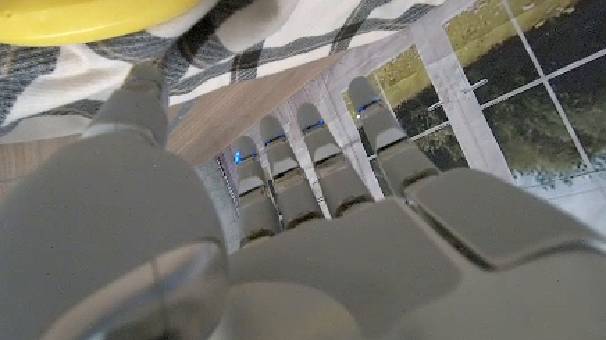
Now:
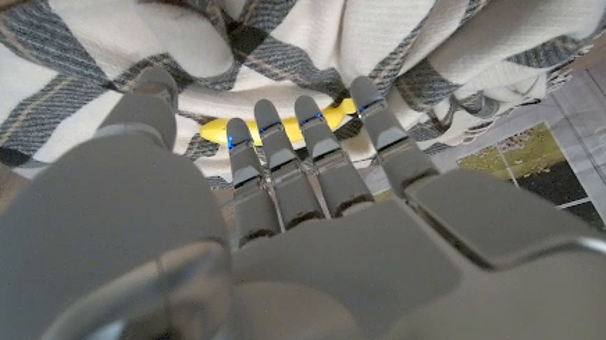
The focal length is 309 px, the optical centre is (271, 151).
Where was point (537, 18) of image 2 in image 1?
out of view
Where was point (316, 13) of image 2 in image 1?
out of view
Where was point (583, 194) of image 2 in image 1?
out of view
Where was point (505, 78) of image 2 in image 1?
out of view
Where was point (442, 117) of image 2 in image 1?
out of view
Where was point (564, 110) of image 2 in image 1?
out of view
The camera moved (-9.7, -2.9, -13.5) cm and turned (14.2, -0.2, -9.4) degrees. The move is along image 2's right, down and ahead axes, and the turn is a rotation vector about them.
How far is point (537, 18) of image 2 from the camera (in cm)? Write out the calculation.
Same point in image 1: out of view, so can't triangulate
Estimated depth: about 21.2 cm
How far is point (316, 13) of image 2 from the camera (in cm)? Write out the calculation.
Same point in image 1: out of view, so can't triangulate
Estimated depth: about 24.2 cm
